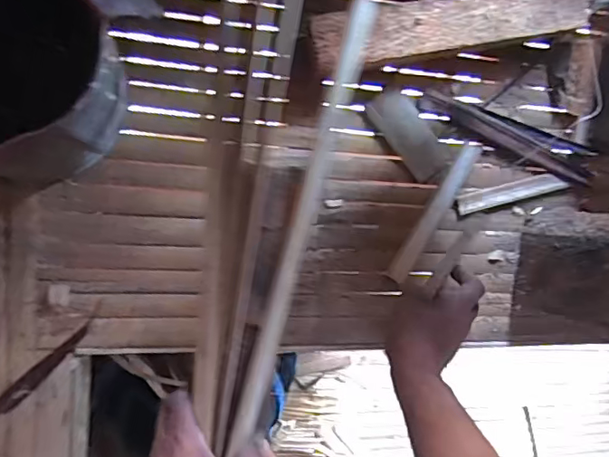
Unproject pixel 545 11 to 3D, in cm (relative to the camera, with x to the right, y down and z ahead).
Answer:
(25.8, -23.2, 57.1)

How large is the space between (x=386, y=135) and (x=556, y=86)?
215 mm

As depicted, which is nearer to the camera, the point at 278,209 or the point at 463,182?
the point at 278,209

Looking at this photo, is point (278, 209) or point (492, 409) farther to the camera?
point (492, 409)

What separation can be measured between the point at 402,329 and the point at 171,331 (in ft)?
0.748

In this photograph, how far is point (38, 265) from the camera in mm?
521

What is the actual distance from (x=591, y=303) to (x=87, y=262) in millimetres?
480

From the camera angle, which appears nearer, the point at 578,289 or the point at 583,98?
the point at 578,289

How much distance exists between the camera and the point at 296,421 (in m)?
1.046

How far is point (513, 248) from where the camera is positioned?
62.0cm

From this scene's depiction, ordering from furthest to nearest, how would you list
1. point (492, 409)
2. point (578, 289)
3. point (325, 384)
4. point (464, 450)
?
1. point (492, 409)
2. point (325, 384)
3. point (578, 289)
4. point (464, 450)

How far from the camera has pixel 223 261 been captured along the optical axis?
0.421 m

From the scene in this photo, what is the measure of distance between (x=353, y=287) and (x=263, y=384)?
17.7 cm

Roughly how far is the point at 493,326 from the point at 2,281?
0.514 metres

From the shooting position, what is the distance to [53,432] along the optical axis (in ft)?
1.749

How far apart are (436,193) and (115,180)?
13.10 inches

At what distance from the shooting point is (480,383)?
4.305 ft

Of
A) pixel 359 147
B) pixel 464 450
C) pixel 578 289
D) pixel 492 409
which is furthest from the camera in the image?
pixel 492 409

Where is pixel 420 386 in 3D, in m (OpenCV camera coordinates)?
(0.096, 0.130, 0.441)

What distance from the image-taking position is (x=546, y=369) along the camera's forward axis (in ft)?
4.063

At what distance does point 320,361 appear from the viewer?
1.053m

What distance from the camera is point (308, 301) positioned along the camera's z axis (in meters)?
0.580

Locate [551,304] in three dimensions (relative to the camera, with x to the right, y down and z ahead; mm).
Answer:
(258, 79, 552)
